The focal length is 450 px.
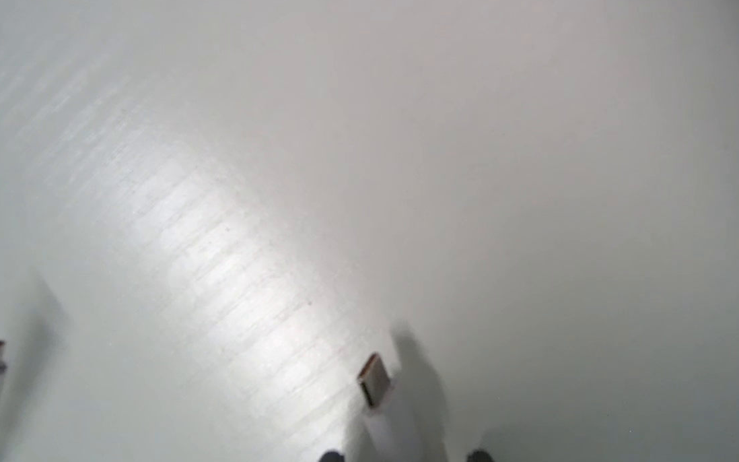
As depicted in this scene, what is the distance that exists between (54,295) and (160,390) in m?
0.033

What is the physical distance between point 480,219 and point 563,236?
0.016m

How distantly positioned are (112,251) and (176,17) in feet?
0.165

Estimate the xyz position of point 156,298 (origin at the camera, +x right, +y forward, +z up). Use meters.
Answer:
(-0.047, 0.107, -0.014)

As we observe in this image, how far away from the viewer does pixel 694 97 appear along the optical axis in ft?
0.250

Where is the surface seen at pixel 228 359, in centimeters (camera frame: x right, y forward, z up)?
(-3.1, 10.5, -2.6)

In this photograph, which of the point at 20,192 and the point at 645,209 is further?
the point at 20,192

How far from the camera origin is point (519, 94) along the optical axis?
0.083 meters

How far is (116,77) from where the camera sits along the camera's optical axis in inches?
3.96

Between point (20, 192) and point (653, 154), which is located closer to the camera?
point (653, 154)

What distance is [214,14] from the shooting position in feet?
0.307

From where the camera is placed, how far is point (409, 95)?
8.7cm

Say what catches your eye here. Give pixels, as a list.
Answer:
- charging cable (373,378)

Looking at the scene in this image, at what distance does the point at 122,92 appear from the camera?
0.101 meters

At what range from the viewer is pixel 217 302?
0.339 feet

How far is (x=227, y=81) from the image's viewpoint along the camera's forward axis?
0.312 feet

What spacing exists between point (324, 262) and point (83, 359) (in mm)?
64

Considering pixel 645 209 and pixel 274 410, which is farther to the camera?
pixel 274 410
